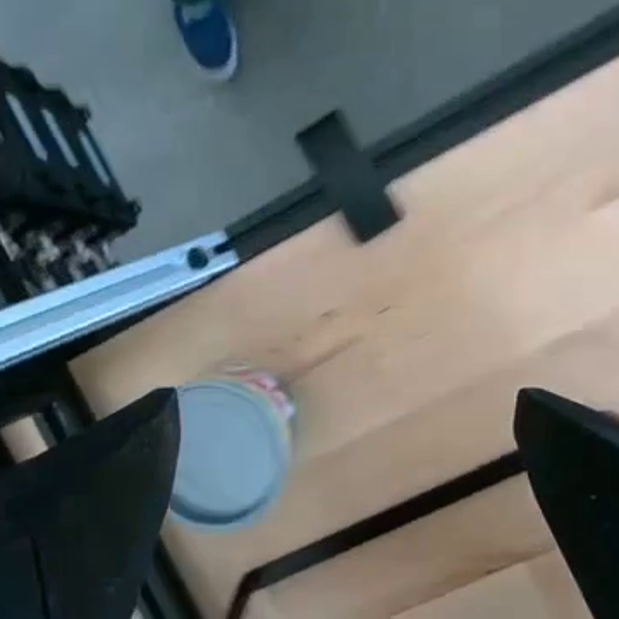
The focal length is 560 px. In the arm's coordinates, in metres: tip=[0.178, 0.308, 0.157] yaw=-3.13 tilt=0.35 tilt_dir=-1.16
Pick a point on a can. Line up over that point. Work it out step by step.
Can: pixel (236, 411)
Spot straight below the gripper: (372, 335)
Gap right in the image ~ -0.056 m
Gap up in the image ~ -0.030 m
Image right, in the arm's axes = (cos(yaw), sin(yaw)) = (cos(-3.13), sin(-3.13)) = (-1.000, -0.012)
Image up, in the arm's axes = (-sin(yaw), cos(yaw)) = (0.012, -1.000)
Move = gap right * image right + gap up * image up = -0.056 * (-1.000, -0.012) + (-0.030) * (0.012, -1.000) = (0.056, 0.031) m
Target = tip + move = (0.178, 0.308) + (0.056, 0.031) = (0.234, 0.339) m
Distance to move = sqrt(0.056**2 + 0.031**2) = 0.064 m
Lined up already (within 0.02 m)? 0.064 >= 0.02, so no
